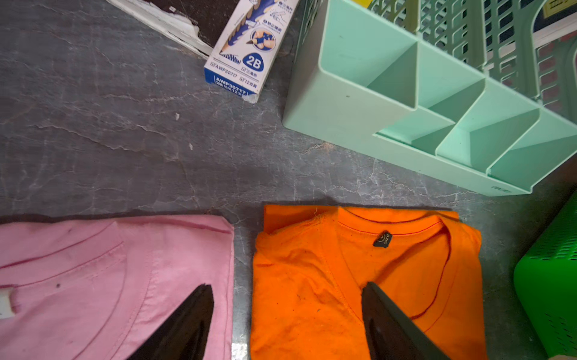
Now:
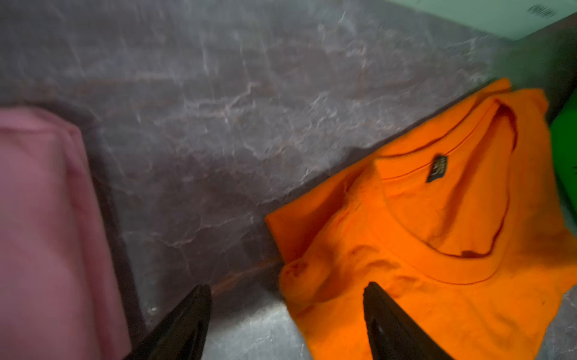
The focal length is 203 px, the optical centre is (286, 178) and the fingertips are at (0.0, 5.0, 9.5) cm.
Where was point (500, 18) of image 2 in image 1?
[474, 186]
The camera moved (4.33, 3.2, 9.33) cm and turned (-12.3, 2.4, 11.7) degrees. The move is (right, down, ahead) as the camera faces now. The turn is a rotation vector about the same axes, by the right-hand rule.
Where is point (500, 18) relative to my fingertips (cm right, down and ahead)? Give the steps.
Match in image 1: (474, 186)
Lens distortion: small, but non-square pixels can throw off triangulation
Depth ≈ 17.4 cm
Right of the camera ≈ 18.5 cm
Down from the camera ≈ -12.9 cm
Offset = (right, down, depth) - fingertips = (18.5, -12.9, 17.4) - (0.0, 5.0, 9.5) = (18.5, -17.9, 7.9) cm
Is that point where the fingertips would close? no
